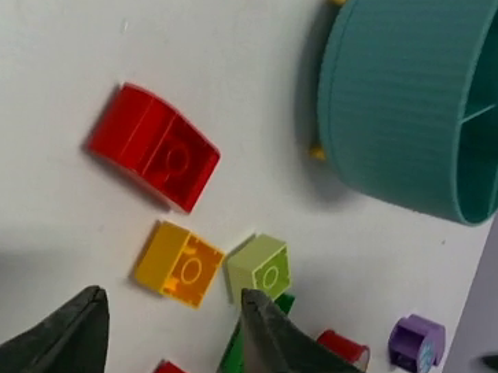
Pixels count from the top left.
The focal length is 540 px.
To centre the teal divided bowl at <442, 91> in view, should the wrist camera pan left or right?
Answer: Right.
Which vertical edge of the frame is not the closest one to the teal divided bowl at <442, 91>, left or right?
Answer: Left.
